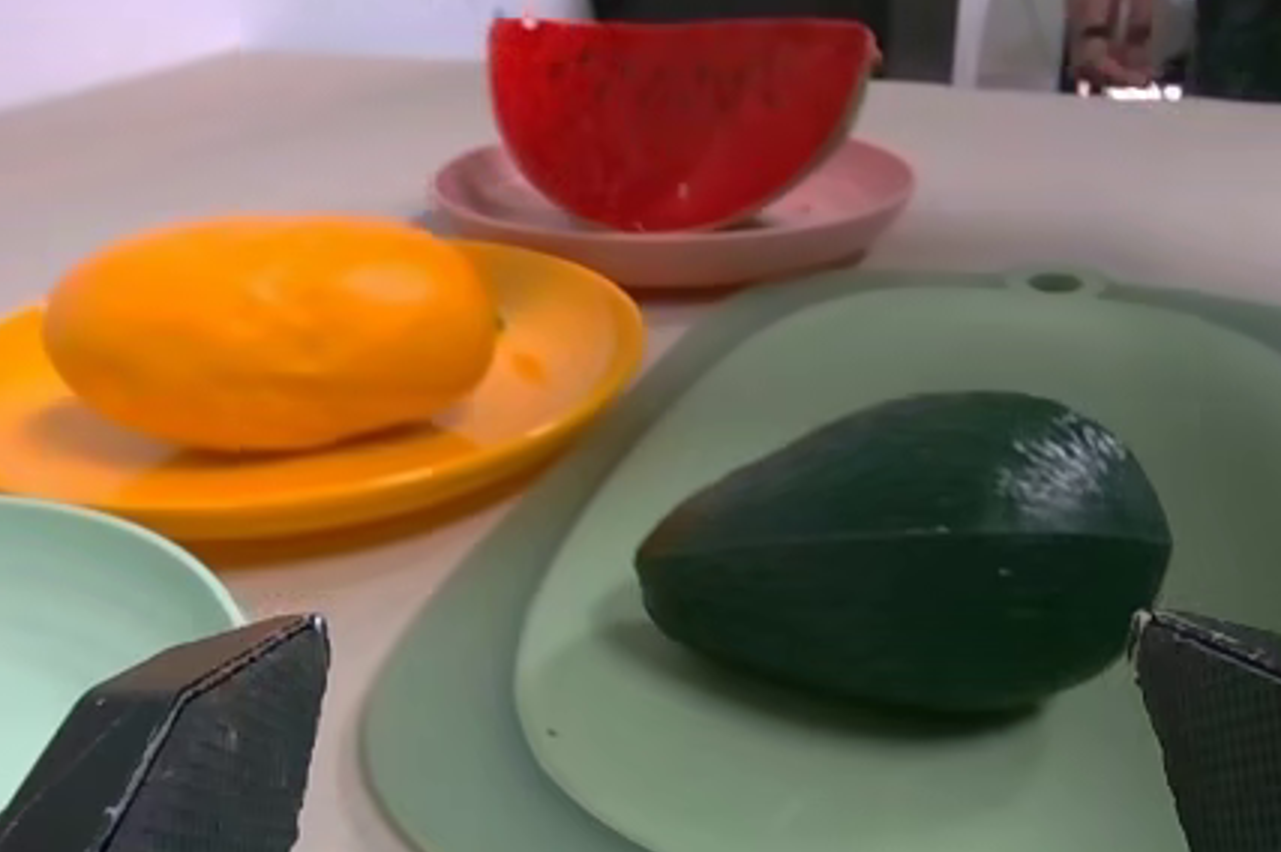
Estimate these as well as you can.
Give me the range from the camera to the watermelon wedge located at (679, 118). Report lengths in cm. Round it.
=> 45 centimeters
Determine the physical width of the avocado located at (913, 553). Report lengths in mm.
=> 54 millimeters
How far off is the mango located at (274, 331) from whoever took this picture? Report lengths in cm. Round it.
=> 29 centimeters
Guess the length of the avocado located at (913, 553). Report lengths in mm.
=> 91 millimeters
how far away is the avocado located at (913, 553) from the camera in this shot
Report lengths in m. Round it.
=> 0.19 meters
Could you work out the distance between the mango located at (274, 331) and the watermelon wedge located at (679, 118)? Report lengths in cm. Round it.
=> 22 centimeters
